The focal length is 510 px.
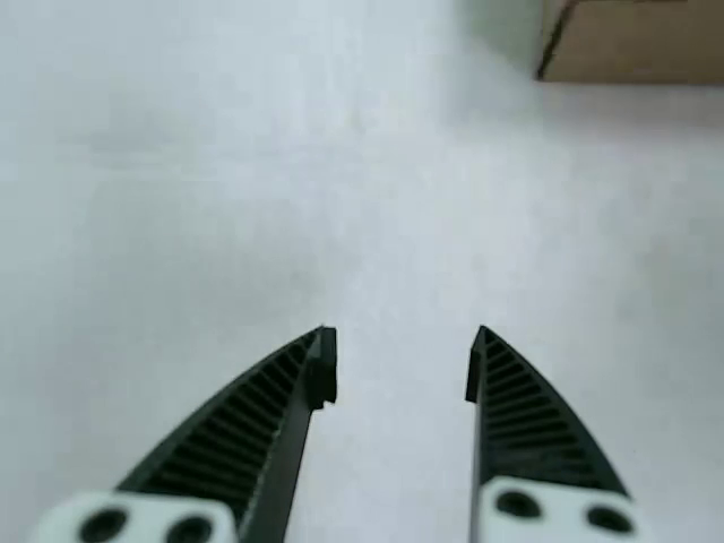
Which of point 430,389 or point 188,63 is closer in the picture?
point 430,389

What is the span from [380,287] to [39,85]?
0.630 feet

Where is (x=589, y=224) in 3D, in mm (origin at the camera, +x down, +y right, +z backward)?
(-18, 88, -199)

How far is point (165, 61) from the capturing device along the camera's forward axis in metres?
0.236

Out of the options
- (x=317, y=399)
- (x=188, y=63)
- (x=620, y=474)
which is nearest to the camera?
(x=317, y=399)

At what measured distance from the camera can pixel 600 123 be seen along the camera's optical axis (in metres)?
0.203

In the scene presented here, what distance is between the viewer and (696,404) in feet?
0.607

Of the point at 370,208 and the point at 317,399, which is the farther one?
the point at 370,208

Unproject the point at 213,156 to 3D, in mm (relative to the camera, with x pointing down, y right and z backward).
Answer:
(-50, -66, -226)

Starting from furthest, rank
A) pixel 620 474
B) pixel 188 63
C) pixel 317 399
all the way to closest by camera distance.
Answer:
pixel 188 63, pixel 620 474, pixel 317 399

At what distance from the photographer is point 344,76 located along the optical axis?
223mm

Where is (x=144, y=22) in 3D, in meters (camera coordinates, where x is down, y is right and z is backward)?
(-0.117, -0.103, -0.242)

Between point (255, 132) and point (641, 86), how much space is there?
0.160 meters

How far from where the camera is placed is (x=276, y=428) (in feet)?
0.320

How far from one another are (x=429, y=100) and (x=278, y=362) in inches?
5.68

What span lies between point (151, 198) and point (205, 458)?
169 millimetres

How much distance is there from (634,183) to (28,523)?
11.28 inches

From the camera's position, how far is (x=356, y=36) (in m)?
0.225

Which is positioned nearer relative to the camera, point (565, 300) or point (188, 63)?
point (565, 300)

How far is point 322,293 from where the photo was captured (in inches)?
8.30

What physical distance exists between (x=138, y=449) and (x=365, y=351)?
105 millimetres

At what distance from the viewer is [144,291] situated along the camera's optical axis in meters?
0.223

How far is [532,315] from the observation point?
19.7 cm
